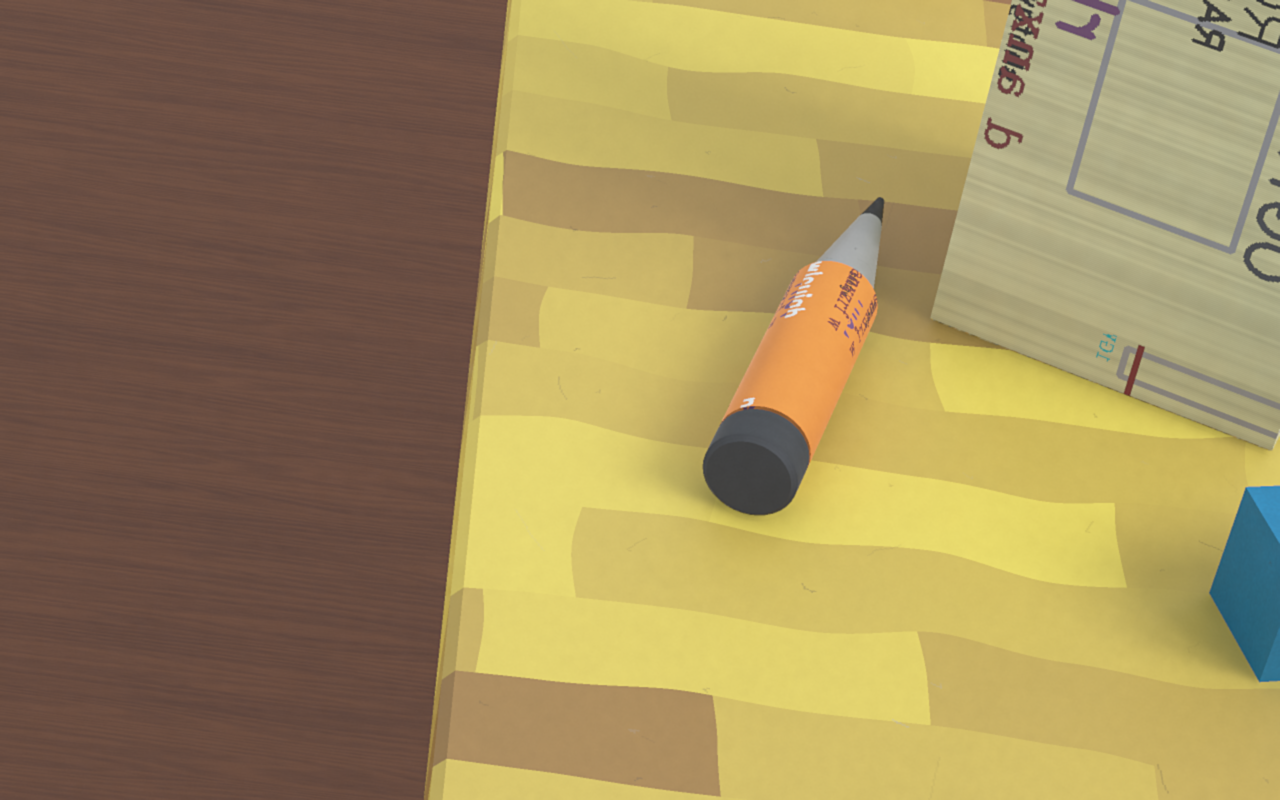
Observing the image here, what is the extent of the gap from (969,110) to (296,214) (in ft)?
4.996

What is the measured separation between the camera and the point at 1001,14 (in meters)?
0.718

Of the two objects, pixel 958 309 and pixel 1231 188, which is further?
pixel 958 309

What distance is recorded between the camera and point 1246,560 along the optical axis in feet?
1.792

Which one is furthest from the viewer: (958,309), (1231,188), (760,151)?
(760,151)

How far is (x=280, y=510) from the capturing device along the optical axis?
1917mm

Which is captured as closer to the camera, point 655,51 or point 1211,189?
point 1211,189

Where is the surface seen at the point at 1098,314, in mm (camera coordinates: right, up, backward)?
(88, 16, -598)

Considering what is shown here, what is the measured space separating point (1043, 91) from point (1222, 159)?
35 millimetres

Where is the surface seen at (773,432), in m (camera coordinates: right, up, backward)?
(0.024, -0.006, -0.550)

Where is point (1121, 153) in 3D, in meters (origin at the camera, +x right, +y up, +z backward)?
(0.089, 0.046, -0.578)

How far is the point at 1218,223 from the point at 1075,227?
1.10 inches

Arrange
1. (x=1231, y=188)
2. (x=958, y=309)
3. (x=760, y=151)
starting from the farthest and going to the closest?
(x=760, y=151), (x=958, y=309), (x=1231, y=188)

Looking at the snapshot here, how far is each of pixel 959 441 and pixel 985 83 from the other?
13.3 cm

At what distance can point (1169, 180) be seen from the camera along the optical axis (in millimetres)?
576

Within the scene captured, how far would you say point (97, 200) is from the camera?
2148mm

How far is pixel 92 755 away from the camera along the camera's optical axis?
172.7cm

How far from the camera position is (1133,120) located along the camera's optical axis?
57.3 centimetres

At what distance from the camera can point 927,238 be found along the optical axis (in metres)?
0.639

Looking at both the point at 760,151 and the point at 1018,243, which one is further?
the point at 760,151

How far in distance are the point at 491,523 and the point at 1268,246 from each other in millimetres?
153

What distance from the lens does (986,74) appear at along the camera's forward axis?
69.5cm

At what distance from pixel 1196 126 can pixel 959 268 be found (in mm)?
59
